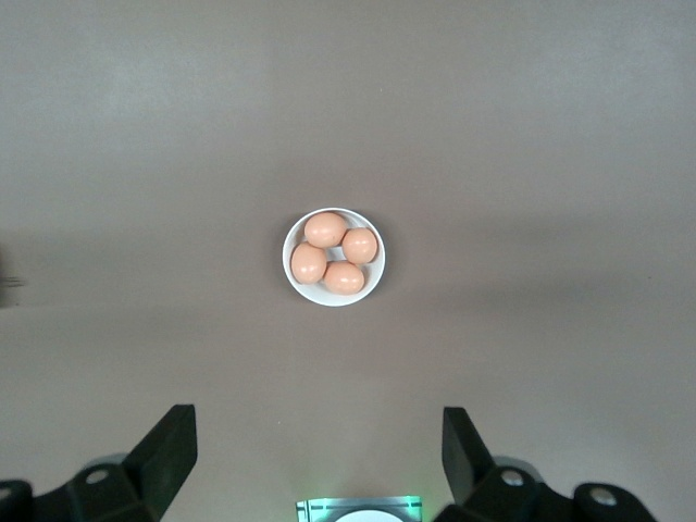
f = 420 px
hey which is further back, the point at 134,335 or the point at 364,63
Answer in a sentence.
I think the point at 134,335.
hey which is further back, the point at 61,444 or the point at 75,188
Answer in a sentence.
I think the point at 61,444.
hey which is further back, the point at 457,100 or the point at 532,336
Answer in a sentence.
I think the point at 532,336.
